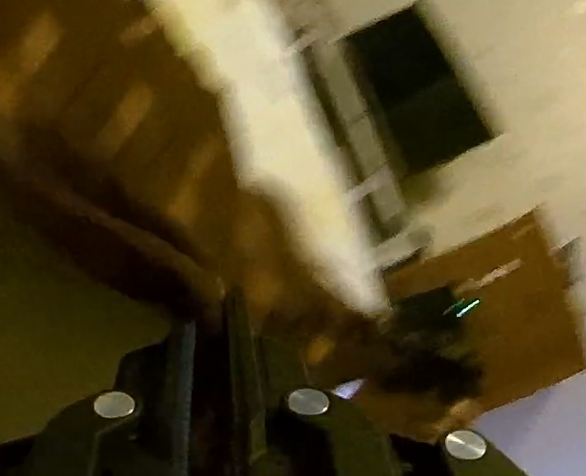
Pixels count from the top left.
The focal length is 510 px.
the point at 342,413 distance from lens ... 3 inches
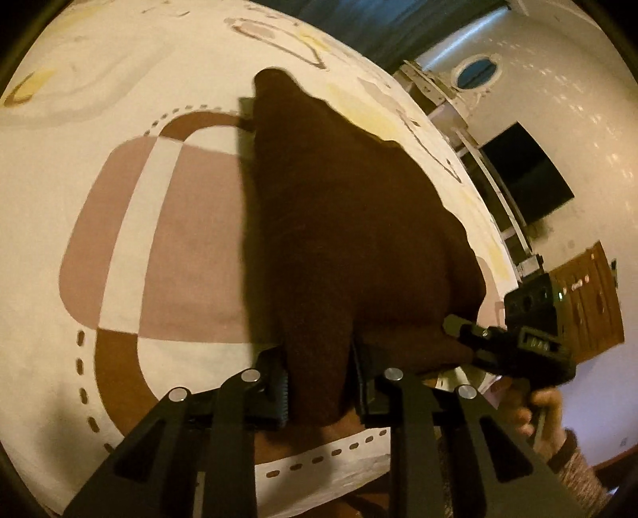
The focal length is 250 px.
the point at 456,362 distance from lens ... 6 inches
